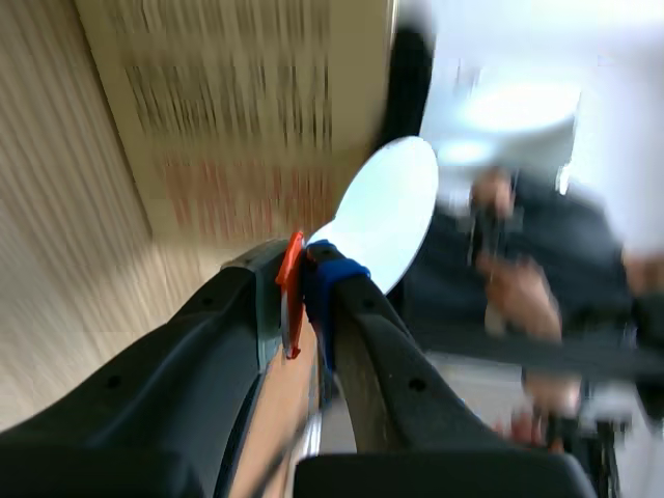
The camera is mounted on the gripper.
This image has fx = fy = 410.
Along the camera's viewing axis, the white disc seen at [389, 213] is 15 centimeters out.
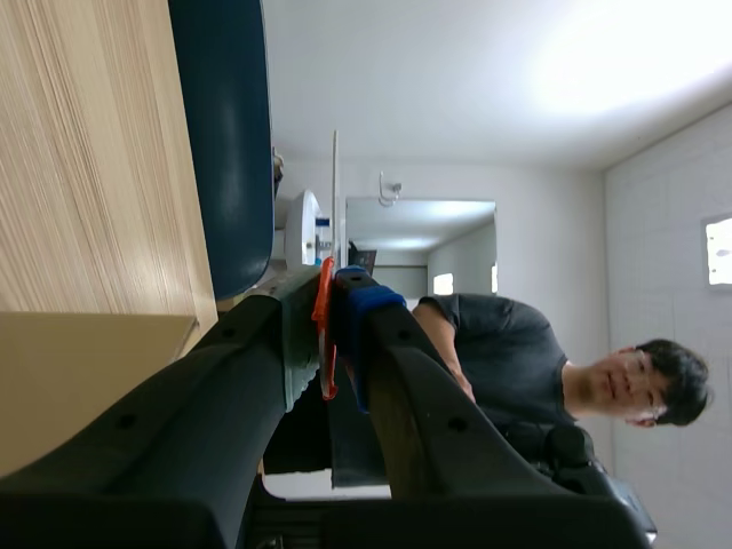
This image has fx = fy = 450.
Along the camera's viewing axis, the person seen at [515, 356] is 111 centimeters out.
